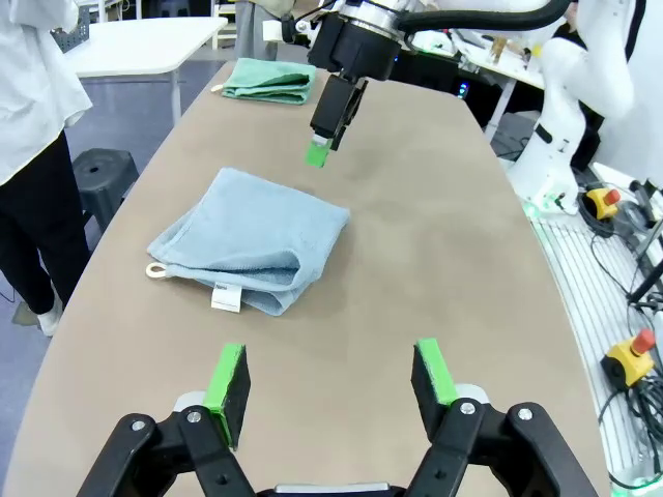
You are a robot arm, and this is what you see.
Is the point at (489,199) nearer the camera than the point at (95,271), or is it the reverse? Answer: The point at (95,271).
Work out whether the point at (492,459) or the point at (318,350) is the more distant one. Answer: The point at (318,350).
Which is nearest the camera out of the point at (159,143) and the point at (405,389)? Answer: The point at (405,389).
